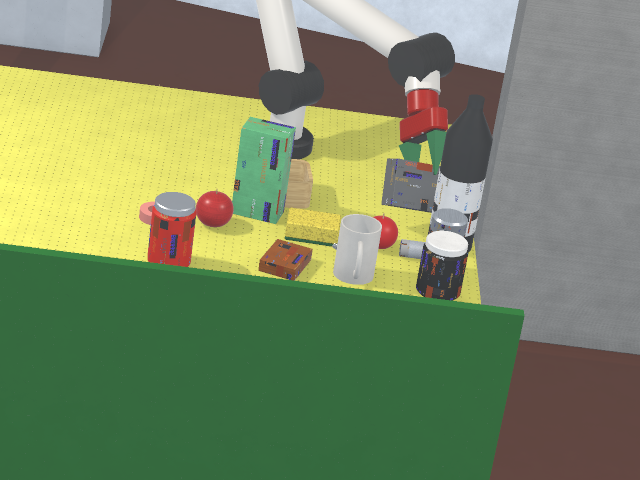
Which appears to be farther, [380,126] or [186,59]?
[186,59]

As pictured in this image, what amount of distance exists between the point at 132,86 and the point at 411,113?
70.6 cm

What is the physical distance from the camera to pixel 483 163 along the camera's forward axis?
3570 millimetres

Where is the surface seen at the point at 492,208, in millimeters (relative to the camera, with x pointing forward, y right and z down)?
(4877, 440, -80)

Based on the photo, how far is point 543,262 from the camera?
494.7 cm

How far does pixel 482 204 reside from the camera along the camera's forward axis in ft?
16.27

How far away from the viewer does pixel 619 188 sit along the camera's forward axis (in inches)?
190.69

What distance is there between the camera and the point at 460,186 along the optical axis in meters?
3.58

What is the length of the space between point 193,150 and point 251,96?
7.669 feet

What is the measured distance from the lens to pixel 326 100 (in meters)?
6.27

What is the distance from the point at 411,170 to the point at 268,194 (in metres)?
0.28

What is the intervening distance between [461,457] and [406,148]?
0.81 m

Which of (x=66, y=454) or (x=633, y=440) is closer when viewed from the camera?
(x=66, y=454)

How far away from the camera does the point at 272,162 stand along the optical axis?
141.99 inches

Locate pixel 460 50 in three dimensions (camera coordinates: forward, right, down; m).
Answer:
(6.691, 0.492, -0.664)

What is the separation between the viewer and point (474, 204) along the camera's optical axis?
3608mm

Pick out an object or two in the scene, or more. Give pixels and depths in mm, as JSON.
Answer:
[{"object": "box", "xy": [263, 169], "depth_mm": 3618}]

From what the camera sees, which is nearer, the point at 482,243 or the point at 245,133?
the point at 245,133
